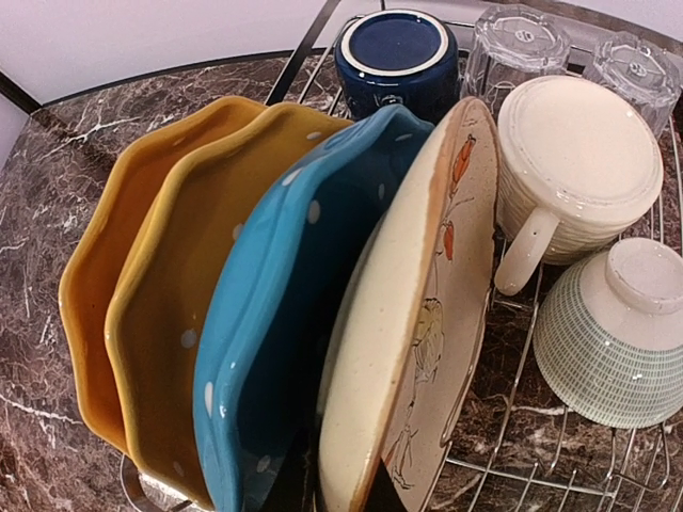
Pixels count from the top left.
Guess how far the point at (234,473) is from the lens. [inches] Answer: roughly 2.8 inches
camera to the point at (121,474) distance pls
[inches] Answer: roughly 10.6 inches
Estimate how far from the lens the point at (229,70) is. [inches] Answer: roughly 16.0 inches
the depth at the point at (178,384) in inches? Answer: roughly 4.7 inches
